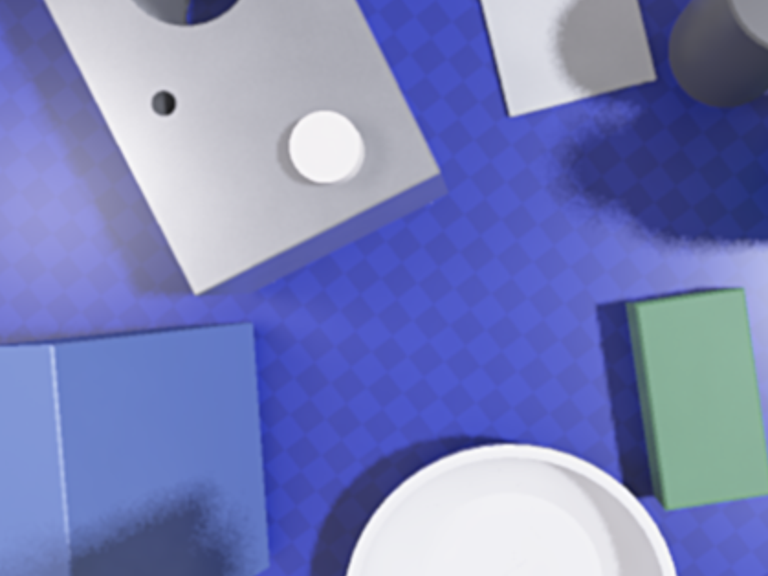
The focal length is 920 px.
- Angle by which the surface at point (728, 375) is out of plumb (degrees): 90 deg
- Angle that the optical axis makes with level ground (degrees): 84 deg
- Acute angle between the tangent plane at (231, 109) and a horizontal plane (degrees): 0 deg
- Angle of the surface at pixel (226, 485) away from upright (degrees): 16 deg
